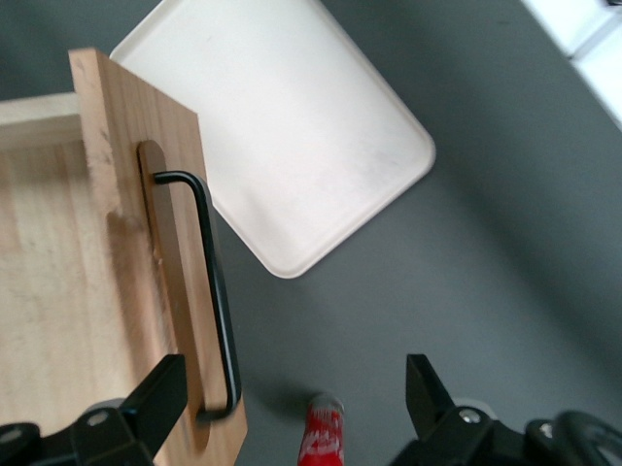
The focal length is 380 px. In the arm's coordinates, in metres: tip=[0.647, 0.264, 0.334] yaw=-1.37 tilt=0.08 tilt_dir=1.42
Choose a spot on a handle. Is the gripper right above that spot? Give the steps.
Handle: at (195, 182)
Spot straight below the gripper: (328, 245)
Gap right in the image: about -0.055 m
Gap up in the image: about 0.076 m
Image right, in the arm's axes = (cos(yaw), sin(yaw)) = (cos(-1.37), sin(-1.37)) = (0.199, -0.980)
Image up, in the arm's axes = (-sin(yaw), cos(yaw)) = (0.980, 0.199)
Move = gap right * image right + gap up * image up = -0.055 * (0.199, -0.980) + 0.076 * (0.980, 0.199) = (0.064, 0.069) m
Goal = tip + move = (0.647, 0.264) + (0.064, 0.069) = (0.711, 0.333) m
Distance to move = sqrt(0.064^2 + 0.069^2) = 0.094 m
Lined up (within 0.02 m)? 0.094 >= 0.02, so no
